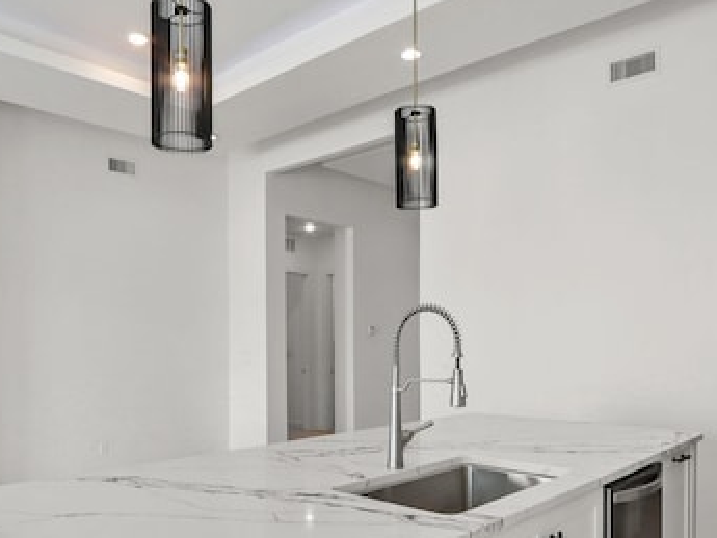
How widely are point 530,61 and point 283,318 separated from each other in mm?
3383

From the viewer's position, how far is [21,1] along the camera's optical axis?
4048 millimetres

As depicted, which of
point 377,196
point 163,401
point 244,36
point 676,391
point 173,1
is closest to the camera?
point 173,1

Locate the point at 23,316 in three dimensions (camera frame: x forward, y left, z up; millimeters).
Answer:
(5192, 2737, -398)

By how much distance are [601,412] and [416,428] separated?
2.41m

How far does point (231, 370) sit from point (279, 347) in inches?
23.4

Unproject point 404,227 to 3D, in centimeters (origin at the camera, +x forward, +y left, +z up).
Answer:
(840, -57, 50)

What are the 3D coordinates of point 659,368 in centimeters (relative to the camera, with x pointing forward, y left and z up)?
(395, -182, -61)

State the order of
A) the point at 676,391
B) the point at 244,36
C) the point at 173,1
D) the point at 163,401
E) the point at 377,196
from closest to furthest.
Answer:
1. the point at 173,1
2. the point at 676,391
3. the point at 244,36
4. the point at 163,401
5. the point at 377,196

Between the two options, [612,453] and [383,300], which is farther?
[383,300]

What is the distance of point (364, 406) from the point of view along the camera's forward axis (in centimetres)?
771

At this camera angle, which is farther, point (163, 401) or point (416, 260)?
point (416, 260)

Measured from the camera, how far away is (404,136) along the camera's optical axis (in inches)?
112

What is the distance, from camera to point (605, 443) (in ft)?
8.11

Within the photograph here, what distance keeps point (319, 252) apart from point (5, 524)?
7.46 meters

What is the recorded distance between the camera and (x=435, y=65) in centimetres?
443

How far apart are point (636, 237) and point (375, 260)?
4.08 metres

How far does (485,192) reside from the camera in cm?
490

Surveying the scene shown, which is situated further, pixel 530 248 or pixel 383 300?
pixel 383 300

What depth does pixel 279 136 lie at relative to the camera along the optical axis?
6.51 m

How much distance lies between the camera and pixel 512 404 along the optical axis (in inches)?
179

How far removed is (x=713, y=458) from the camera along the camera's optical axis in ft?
12.1

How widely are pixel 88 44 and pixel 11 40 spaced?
1.66ft
